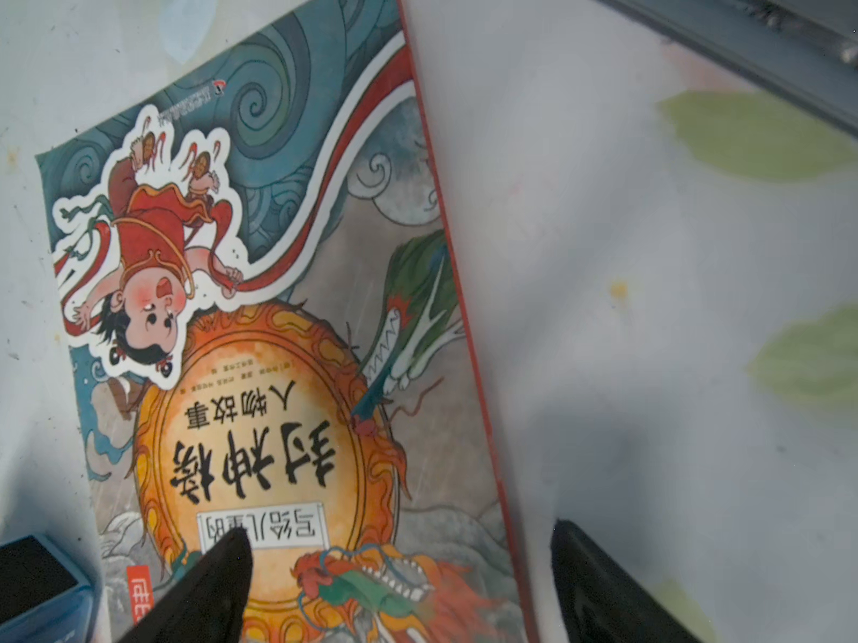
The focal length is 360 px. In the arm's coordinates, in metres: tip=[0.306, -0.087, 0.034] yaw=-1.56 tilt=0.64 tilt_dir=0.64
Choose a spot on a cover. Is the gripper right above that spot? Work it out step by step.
Cover: at (263, 334)
Going straight down, the gripper lands at: (419, 511)
Error right in the image ≈ -0.059 m
Error up in the image ≈ 0.053 m
Image right, in the arm's axes = (cos(yaw), sin(yaw)) = (cos(-1.56), sin(-1.56)) = (0.011, -1.000)
Image up, in the arm's axes = (-sin(yaw), cos(yaw)) = (1.000, 0.011)
Move = error right × image right + error up × image up = -0.059 × (0.011, -1.000) + 0.053 × (1.000, 0.011) = (0.052, 0.060) m
New position = tip + move = (0.306, -0.087) + (0.052, 0.060) = (0.358, -0.027) m
Distance to move = √(0.052² + 0.060²) = 0.079 m
Lined up (within 0.02 m)? 0.079 ≥ 0.02, so no
